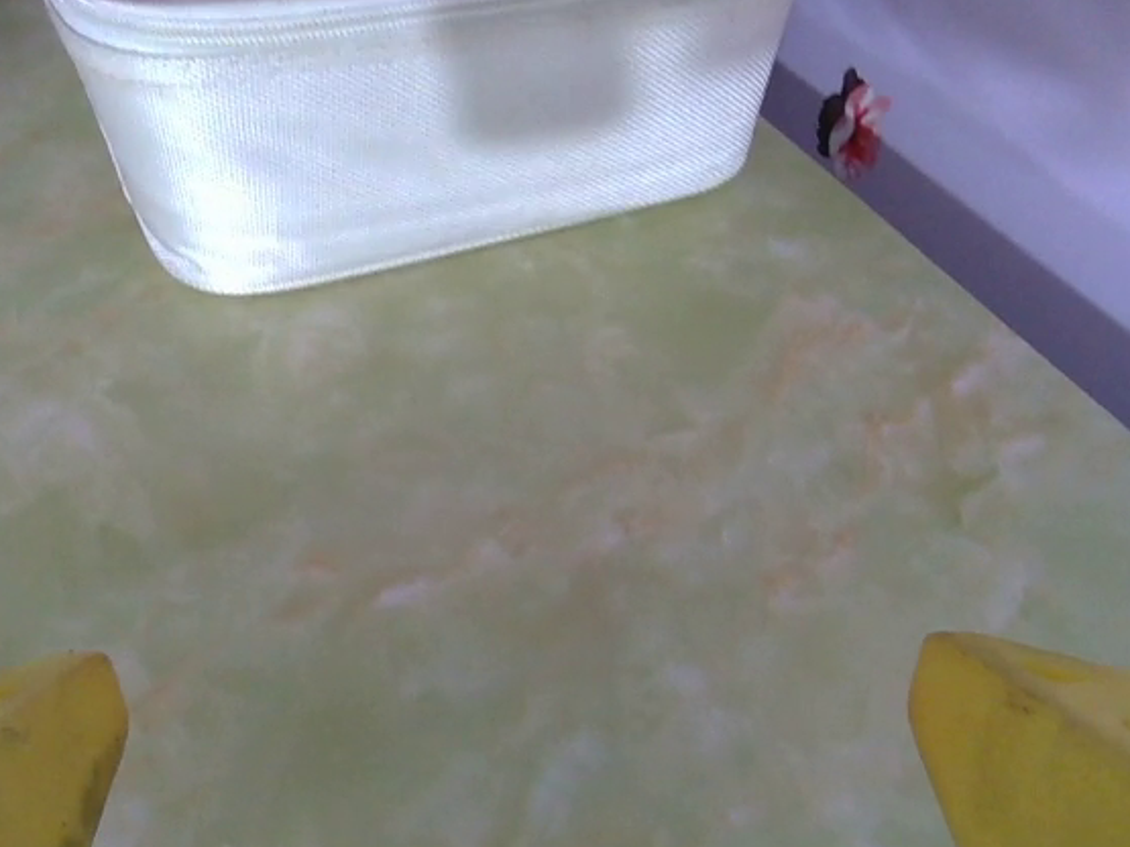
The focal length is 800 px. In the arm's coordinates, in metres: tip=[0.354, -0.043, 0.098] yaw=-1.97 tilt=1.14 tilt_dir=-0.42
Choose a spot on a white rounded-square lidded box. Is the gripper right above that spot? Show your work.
White rounded-square lidded box: at (424, 78)
Where the gripper would land: (506, 835)
Error right in the picture ~ -0.020 m
Error up in the picture ~ 0.163 m
Picture right, in the arm's axes = (cos(yaw), sin(yaw)) = (cos(-1.97), sin(-1.97)) = (-0.389, -0.921)
Picture up, in the arm's axes = (-sin(yaw), cos(yaw)) = (0.921, -0.389)
Move = error right * picture right + error up * picture up = -0.020 * (-0.389, -0.921) + 0.163 * (0.921, -0.389) = (0.158, -0.045) m
Goal = tip + move = (0.354, -0.043) + (0.158, -0.045) = (0.512, -0.088) m
Length of the move = sqrt(0.158**2 + (-0.045)**2) = 0.164 m
Lined up (within 0.02 m)? 0.164 >= 0.02, so no
